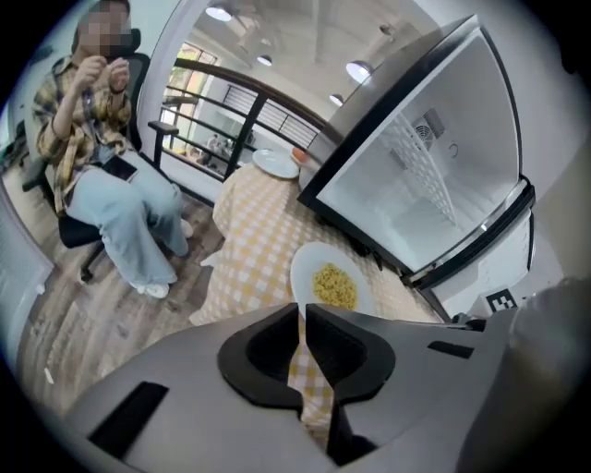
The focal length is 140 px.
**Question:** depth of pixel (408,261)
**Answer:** Approximately 32.0 cm

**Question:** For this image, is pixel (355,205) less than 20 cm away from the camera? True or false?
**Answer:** False

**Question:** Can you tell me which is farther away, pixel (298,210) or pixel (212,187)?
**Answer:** Pixel (212,187)

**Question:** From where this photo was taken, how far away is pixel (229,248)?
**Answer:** Approximately 15.7 cm

